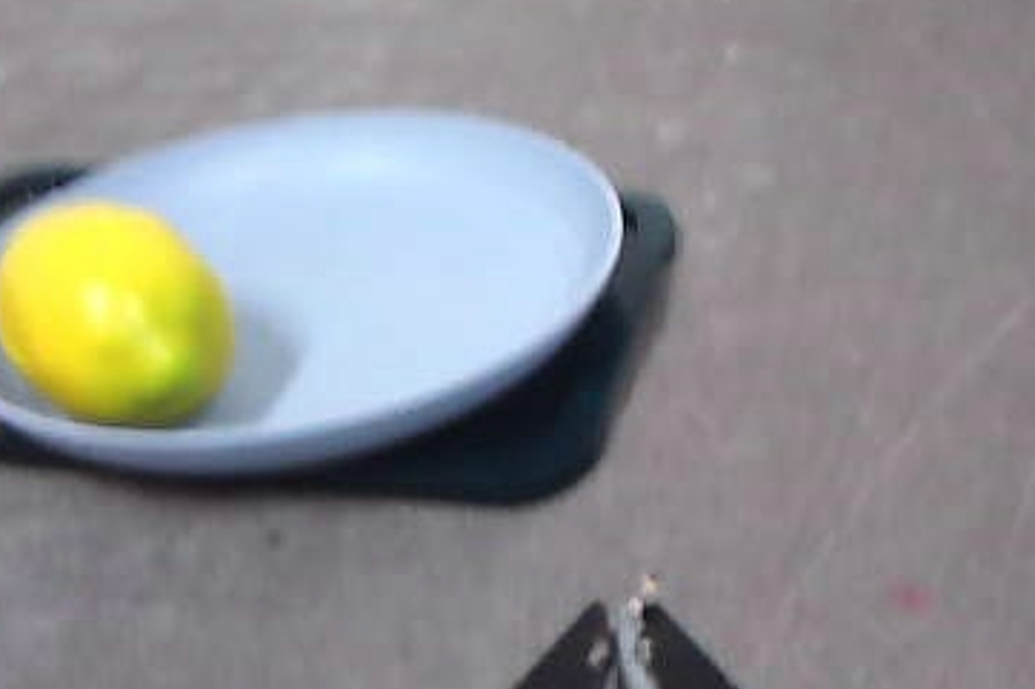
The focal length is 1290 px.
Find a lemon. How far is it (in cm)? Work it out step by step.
Location: (107, 307)
Opposite edges: (23, 226), (201, 404)
Size in the image = √((201 − 23)² + (404 − 226)²) = 252 px
Physical size ≈ 6.5 cm
Depth = focal length × physical size / size in the image = 1290 × 6.5 / 252 = 33.3 cm
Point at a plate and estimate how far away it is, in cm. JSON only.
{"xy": [407, 261], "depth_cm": 42.4}
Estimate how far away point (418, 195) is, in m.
0.451
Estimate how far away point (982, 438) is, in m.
0.348
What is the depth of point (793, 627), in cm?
29.8
